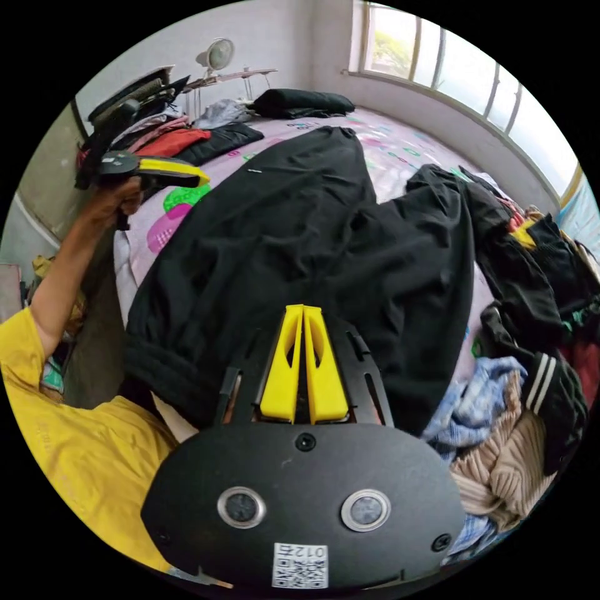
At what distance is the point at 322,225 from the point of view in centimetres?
29.1

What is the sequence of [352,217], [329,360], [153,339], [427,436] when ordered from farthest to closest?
1. [352,217]
2. [153,339]
3. [427,436]
4. [329,360]

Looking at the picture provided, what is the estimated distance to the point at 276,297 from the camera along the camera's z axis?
225 mm

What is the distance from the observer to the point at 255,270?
233mm

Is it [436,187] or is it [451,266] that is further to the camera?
[436,187]

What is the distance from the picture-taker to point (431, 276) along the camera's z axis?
23.5 centimetres

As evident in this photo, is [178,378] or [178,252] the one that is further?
[178,252]

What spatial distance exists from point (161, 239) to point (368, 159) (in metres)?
0.638

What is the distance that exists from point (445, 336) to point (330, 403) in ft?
0.786

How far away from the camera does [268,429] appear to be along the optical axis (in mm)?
47

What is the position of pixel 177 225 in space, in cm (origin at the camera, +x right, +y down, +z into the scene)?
(-26.4, -17.2, 30.2)

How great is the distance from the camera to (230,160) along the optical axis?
391 millimetres

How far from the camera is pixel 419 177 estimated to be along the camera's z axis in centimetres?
38.4

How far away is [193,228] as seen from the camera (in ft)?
0.901

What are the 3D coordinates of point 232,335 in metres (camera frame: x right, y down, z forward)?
(-0.081, 0.037, 0.199)

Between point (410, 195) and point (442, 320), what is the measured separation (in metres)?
0.304

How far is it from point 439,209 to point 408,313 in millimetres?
334

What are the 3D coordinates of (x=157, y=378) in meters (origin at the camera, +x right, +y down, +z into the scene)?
(-0.183, 0.094, 0.169)

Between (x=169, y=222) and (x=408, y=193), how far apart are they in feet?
1.847

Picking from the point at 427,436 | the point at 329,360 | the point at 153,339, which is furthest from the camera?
the point at 153,339

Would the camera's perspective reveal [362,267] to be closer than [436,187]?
Yes

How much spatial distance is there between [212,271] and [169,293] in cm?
7.9

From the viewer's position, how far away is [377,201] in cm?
34.8
